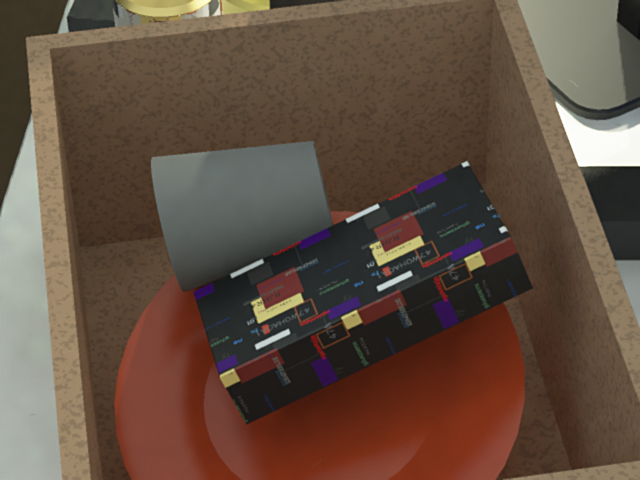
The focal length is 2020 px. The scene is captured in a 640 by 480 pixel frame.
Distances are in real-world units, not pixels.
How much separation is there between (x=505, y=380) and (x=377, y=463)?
0.281 feet

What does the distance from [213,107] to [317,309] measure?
225mm

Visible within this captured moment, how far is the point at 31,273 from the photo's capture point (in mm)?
1319

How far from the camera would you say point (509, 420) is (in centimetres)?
111.8

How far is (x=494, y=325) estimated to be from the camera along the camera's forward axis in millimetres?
1152

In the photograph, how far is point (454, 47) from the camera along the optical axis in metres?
1.263

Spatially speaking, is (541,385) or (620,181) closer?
(541,385)

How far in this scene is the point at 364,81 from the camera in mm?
1271

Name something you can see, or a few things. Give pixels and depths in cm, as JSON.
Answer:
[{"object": "box", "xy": [359, 292], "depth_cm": 108.6}]

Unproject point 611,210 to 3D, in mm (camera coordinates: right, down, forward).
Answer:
(187, -19, 1297)

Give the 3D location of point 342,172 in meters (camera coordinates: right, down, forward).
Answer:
(0.015, -0.044, 1.321)

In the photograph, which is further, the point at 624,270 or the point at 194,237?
the point at 624,270

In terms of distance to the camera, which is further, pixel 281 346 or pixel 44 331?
pixel 44 331

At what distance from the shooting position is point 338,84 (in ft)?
4.165

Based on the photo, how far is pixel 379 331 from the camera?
3.558 ft

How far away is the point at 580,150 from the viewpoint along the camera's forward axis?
1.392 meters

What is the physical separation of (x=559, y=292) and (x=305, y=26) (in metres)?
0.230

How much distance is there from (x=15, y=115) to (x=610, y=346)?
3.992 ft
